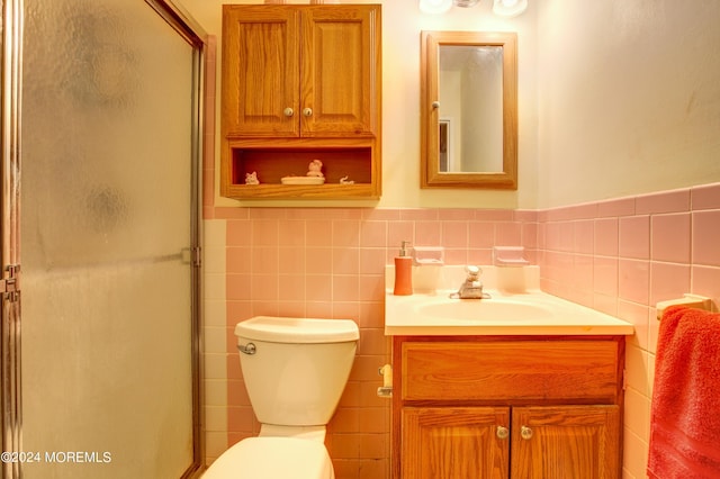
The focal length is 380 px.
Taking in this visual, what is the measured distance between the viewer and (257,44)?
131cm

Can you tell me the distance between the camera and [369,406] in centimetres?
151

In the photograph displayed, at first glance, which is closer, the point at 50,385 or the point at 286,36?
the point at 50,385

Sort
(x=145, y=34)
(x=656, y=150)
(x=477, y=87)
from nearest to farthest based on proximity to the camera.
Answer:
1. (x=656, y=150)
2. (x=145, y=34)
3. (x=477, y=87)

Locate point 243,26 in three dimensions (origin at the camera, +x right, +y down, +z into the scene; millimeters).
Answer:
(-408, -747, 1314)

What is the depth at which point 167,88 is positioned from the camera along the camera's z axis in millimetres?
1287

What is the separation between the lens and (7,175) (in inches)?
27.7

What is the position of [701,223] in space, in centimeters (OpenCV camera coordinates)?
(67, -3, 73)

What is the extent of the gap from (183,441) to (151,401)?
1.03 ft

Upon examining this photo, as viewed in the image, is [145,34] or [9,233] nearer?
[9,233]

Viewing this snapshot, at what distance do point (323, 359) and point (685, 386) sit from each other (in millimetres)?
956

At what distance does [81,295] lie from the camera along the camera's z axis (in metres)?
0.90

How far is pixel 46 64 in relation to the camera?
791mm

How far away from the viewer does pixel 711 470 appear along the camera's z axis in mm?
570

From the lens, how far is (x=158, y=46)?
122cm

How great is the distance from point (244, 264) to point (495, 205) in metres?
1.04

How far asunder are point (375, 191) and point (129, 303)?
33.4 inches

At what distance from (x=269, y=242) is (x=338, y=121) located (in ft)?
1.81

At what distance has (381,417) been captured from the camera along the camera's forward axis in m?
1.51

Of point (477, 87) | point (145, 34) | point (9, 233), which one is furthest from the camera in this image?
point (477, 87)

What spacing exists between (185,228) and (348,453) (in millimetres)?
1096

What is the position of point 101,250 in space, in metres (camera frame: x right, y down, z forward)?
(-0.67, 0.03, 0.98)
